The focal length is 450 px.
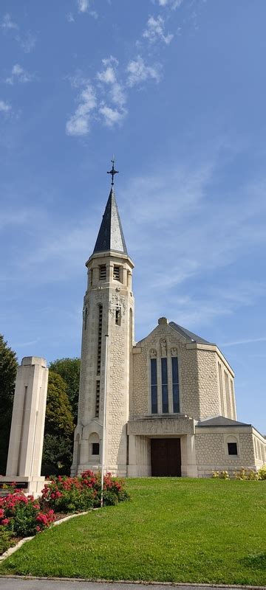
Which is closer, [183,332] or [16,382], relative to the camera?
[16,382]

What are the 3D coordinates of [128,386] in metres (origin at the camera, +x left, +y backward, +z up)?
(0.32, -35.16, -7.13)

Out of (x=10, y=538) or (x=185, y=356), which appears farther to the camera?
(x=185, y=356)

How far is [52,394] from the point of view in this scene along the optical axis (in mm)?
39000

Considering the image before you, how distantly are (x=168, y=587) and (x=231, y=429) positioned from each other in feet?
78.7

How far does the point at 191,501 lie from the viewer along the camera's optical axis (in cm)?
1641

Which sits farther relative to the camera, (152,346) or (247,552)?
(152,346)

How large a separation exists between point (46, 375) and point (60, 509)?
8187 millimetres

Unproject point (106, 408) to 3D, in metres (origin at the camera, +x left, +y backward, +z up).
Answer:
(1.95, -33.38, -8.42)

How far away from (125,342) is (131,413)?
18.3ft

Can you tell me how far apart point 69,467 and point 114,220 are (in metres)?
22.2

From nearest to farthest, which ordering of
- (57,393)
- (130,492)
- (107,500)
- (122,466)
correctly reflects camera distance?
(107,500) < (130,492) < (122,466) < (57,393)

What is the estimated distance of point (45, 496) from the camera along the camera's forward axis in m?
15.1

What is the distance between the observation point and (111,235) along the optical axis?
4019 centimetres

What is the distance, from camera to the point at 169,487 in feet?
71.1

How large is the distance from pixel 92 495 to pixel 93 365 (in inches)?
754

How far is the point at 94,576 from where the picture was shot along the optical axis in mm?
9055

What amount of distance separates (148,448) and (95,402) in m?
5.41

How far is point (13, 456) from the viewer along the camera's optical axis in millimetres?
19844

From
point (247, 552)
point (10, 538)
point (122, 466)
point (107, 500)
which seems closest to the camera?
point (247, 552)

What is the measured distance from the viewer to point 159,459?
111 feet

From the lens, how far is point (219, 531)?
1130 centimetres

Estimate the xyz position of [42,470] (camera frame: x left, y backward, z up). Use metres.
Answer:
(7.12, -35.41, -13.81)
